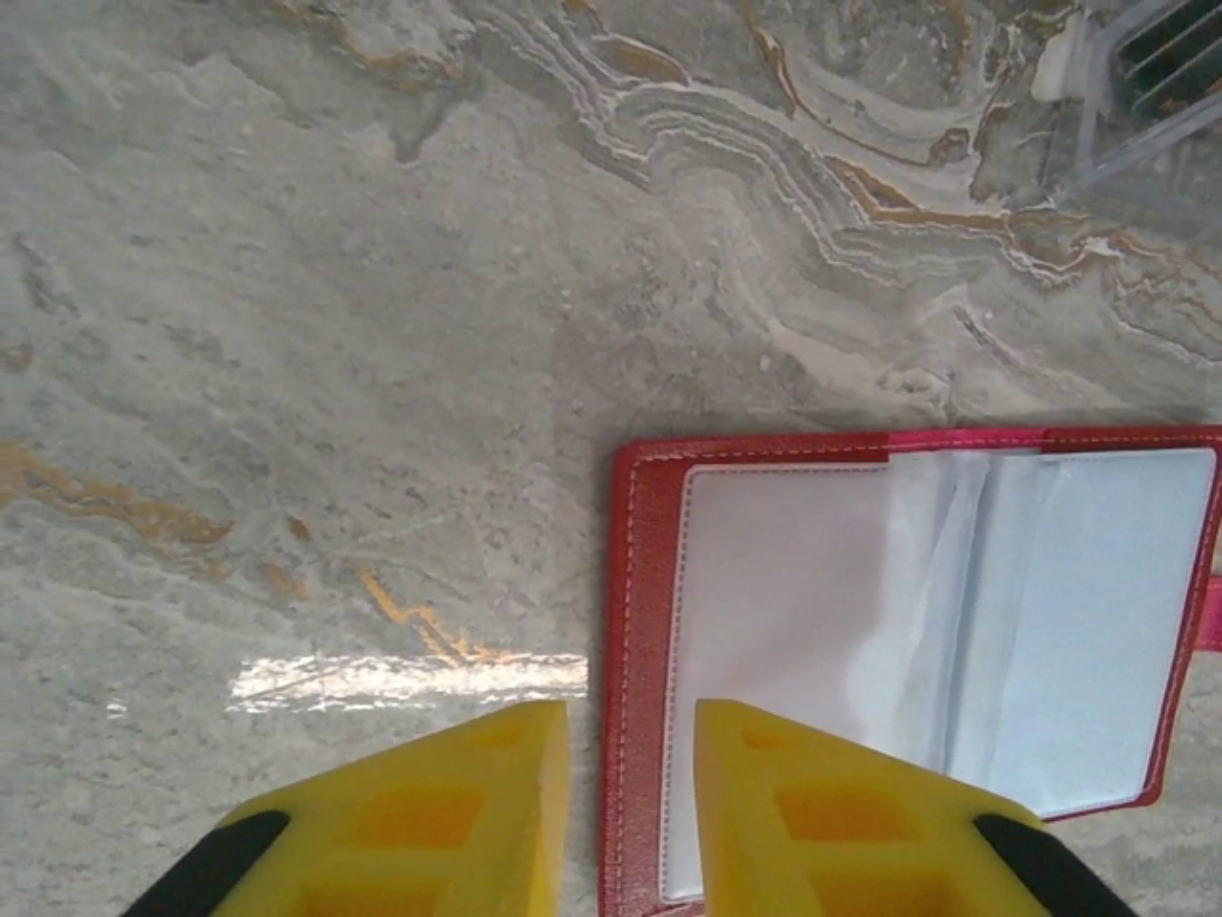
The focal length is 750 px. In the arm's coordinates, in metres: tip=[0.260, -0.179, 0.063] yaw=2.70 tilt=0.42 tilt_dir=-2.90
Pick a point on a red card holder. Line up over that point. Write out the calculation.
Red card holder: at (655, 472)
Spot straight below the gripper: (542, 600)
Error right in the picture ≈ 0.021 m
Error up in the picture ≈ 0.023 m
Picture right, in the arm's axes = (cos(yaw), sin(yaw)) = (cos(2.70), sin(2.70)) = (-0.904, 0.427)
Picture up, in the arm's axes = (-sin(yaw), cos(yaw)) = (-0.427, -0.904)
Move = error right × picture right + error up × picture up = 0.021 × (-0.904, 0.427) + 0.023 × (-0.427, -0.904) = (-0.029, -0.012) m
New position = tip + move = (0.260, -0.179) + (-0.029, -0.012) = (0.231, -0.191) m
Length of the move = √((-0.029)² + (-0.012)²) = 0.031 m
Lined up to begin with (within 0.02 m)? 0.031 ≥ 0.02, so no
